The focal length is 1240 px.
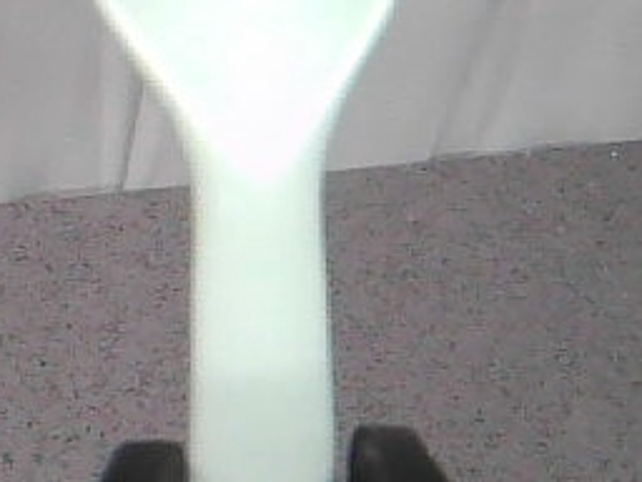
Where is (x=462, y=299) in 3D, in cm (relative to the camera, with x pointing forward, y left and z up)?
(67.7, -7.7, -3.2)

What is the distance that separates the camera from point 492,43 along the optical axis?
721mm

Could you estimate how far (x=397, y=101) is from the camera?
0.707 metres

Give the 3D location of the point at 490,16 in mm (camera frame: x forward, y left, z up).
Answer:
(699, -95, 127)

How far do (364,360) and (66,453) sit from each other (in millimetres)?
161

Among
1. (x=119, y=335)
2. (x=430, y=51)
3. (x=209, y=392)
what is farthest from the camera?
(x=430, y=51)

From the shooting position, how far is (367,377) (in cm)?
62.5

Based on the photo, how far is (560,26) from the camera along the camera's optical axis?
727 millimetres

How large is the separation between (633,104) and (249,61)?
69.8 centimetres

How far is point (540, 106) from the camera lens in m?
0.768

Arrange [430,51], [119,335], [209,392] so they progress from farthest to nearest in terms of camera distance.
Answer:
[430,51] > [119,335] > [209,392]

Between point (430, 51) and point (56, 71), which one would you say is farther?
point (430, 51)

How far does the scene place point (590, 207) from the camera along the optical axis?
29.67 inches

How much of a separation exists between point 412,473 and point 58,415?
19.29 inches

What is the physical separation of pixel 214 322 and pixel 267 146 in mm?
20

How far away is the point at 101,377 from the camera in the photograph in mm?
591

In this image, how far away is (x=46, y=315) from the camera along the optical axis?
2.007ft

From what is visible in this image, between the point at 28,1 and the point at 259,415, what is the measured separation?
506 millimetres

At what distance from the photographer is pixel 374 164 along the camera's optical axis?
0.741 meters

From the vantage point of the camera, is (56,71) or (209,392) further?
(56,71)

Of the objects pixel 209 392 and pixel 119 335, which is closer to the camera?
pixel 209 392

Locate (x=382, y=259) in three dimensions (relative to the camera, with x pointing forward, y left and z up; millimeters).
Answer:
(688, -34, -10)

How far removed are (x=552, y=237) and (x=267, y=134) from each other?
61.6 cm
